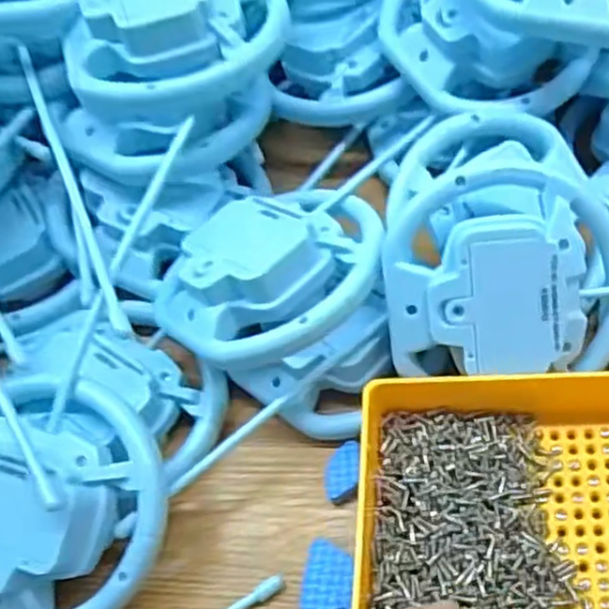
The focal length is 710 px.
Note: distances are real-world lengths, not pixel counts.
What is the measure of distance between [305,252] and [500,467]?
11.8 centimetres

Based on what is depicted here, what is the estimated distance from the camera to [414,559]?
9.44 inches

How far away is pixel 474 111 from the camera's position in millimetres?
337

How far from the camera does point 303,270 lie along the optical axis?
0.302 metres

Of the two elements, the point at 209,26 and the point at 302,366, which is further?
the point at 209,26

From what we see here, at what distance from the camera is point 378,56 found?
0.383 m

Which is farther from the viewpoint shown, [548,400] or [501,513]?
[548,400]

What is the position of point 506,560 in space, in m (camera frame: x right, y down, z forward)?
(0.072, 0.093, 0.237)

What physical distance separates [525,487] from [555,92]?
0.622 ft

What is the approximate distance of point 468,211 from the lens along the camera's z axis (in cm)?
29.8

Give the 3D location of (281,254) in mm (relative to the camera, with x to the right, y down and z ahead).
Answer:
(-7, -18, 296)

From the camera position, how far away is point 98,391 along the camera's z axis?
0.308 meters

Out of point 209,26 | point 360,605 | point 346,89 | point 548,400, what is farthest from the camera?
point 346,89

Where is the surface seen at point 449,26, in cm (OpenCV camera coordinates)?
(6.9, -12.3, 34.0)

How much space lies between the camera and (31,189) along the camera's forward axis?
408mm

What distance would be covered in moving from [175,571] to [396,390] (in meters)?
0.123

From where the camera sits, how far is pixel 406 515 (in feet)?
0.832

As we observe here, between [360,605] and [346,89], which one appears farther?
[346,89]

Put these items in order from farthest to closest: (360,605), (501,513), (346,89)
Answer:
(346,89) > (501,513) > (360,605)

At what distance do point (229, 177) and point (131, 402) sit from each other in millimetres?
135

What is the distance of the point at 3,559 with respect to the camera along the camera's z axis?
0.281 meters

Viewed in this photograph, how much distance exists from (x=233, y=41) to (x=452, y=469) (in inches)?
8.23

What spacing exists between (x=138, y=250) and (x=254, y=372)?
0.084 metres
